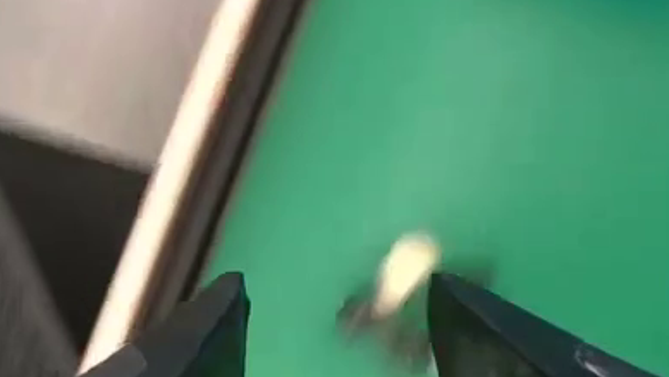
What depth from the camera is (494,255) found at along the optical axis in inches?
9.57

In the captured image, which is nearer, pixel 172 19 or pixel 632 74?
pixel 632 74

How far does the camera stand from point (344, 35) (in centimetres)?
26.7

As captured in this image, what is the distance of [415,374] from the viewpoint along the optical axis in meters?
0.241

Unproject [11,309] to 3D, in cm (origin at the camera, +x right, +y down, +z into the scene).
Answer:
(-33.0, 12.3, 53.6)

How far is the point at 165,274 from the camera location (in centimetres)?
26.1

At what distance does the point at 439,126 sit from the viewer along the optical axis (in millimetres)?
254

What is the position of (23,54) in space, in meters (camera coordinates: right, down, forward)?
(-0.741, -0.320, 1.266)

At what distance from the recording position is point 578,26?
249 millimetres

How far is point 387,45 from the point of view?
0.862 feet

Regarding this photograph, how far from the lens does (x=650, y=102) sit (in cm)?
24.0

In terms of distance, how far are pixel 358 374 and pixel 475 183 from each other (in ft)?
0.322

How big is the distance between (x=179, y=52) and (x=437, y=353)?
1.208 metres

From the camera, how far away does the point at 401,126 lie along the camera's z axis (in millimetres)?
257

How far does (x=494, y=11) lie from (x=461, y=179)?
77 millimetres

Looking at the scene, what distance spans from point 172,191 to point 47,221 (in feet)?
1.323

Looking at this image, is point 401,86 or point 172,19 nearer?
point 401,86

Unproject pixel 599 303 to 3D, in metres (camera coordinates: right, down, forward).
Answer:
(0.107, 0.047, 0.234)

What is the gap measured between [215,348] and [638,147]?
21.7 cm

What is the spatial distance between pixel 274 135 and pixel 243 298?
0.578 feet
